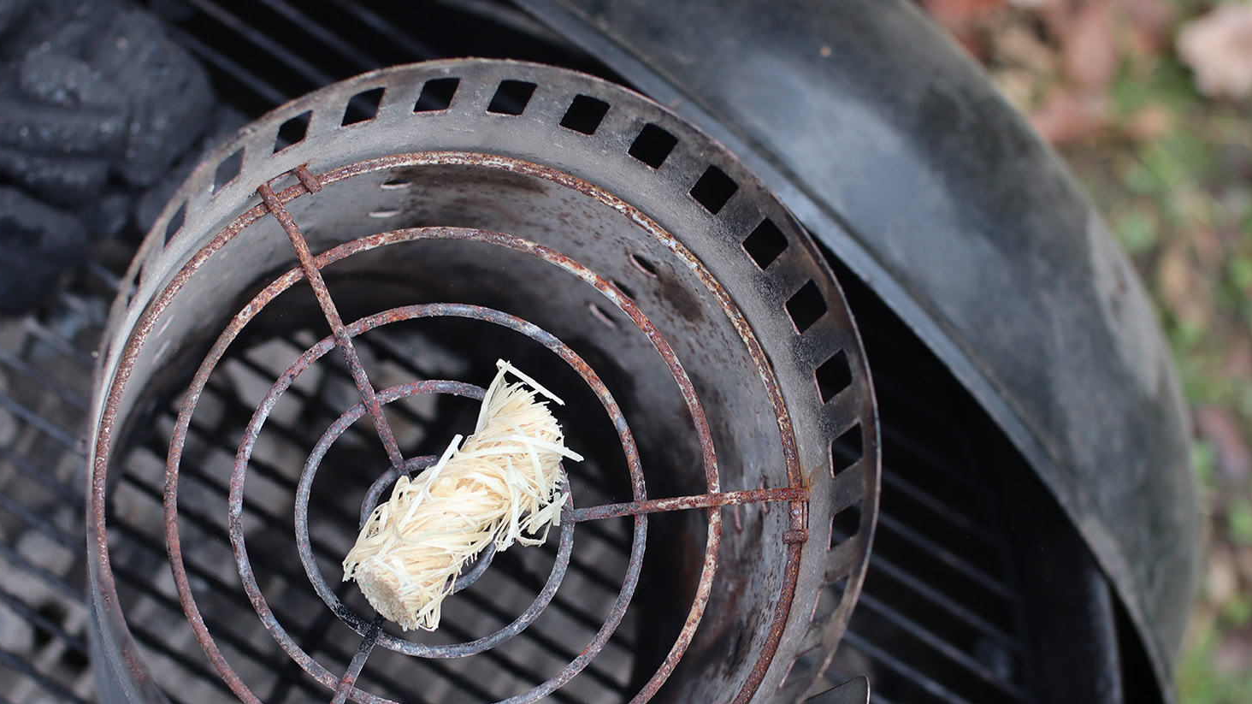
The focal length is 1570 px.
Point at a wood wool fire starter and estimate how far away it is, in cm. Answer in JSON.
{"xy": [463, 505], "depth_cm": 38.8}
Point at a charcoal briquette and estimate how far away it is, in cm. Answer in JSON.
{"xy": [152, 92], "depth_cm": 46.6}
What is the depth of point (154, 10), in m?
0.491
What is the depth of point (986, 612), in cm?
52.0
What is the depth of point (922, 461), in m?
0.514
